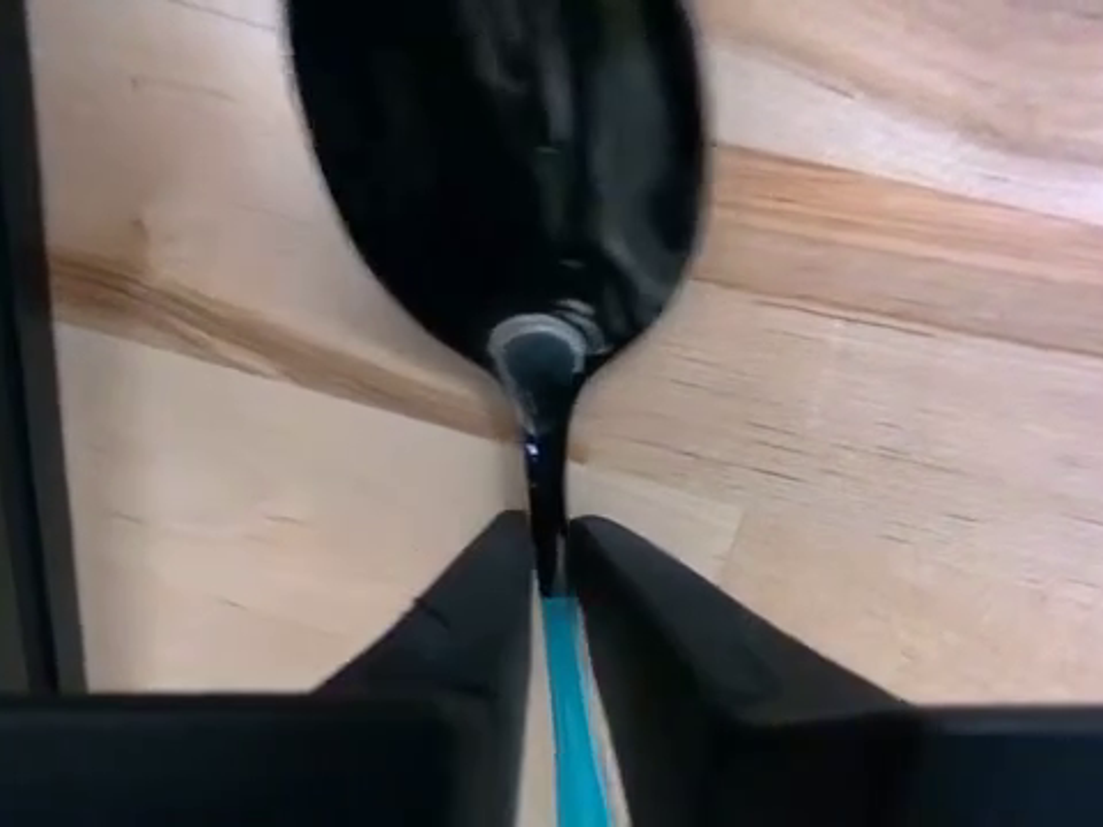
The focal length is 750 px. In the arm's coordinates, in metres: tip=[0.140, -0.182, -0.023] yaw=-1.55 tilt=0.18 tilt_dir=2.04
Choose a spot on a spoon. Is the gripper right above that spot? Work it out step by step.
Spoon: pixel (504, 111)
Where the gripper would land: (570, 548)
Error right in the picture ≈ -0.008 m
Error up in the picture ≈ 0.060 m
Picture right, in the arm's axes = (cos(yaw), sin(yaw)) = (cos(-1.55), sin(-1.55)) = (0.021, -1.000)
Picture up, in the arm's axes = (-sin(yaw), cos(yaw)) = (1.000, 0.021)
Move = error right × picture right + error up × picture up = -0.008 × (0.021, -1.000) + 0.060 × (1.000, 0.021) = (0.060, 0.009) m
Target = tip + move = (0.140, -0.182) + (0.060, 0.009) = (0.200, -0.173) m
Distance to move = √(0.060² + 0.009²) = 0.061 m
Lined up (within 0.02 m)? 0.061 ≥ 0.02, so no
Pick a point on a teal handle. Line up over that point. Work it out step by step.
Teal handle: pixel (580, 773)
Where the gripper would land: (570, 548)
Error right in the picture ≈ 0.004 m
Error up in the picture ≈ -0.033 m
Picture right, in the arm's axes = (cos(yaw), sin(yaw)) = (cos(-1.55), sin(-1.55)) = (0.021, -1.000)
Picture up, in the arm's axes = (-sin(yaw), cos(yaw)) = (1.000, 0.021)
Move = error right × picture right + error up × picture up = 0.004 × (0.021, -1.000) + (-0.033) × (1.000, 0.021) = (-0.033, -0.005) m
Target = tip + move = (0.140, -0.182) + (-0.033, -0.005) = (0.107, -0.187) m
Distance to move = √((-0.033)² + (-0.005)²) = 0.033 m
Lined up before moving (within 0.02 m)? 0.033 ≥ 0.02, so no
